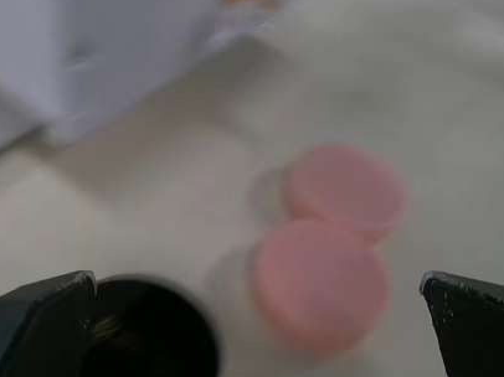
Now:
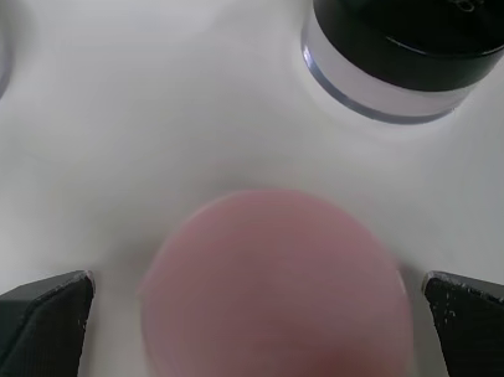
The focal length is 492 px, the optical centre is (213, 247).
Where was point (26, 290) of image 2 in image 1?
on the gripper
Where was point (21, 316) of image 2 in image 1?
on the gripper
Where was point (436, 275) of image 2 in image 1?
on the gripper
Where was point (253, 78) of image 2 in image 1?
out of view
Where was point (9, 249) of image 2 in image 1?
out of view
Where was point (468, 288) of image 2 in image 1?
on the gripper
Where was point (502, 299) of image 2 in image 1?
on the gripper
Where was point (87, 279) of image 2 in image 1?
on the gripper
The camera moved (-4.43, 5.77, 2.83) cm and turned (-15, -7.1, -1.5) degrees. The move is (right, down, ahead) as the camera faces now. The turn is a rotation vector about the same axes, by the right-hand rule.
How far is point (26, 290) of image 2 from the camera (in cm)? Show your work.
Match in image 1: it moves with the camera, so can't triangulate
Depth by eye ≈ 8.1 cm
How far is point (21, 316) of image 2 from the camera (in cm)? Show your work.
Match in image 1: it moves with the camera, so can't triangulate
Depth by eye ≈ 7.0 cm
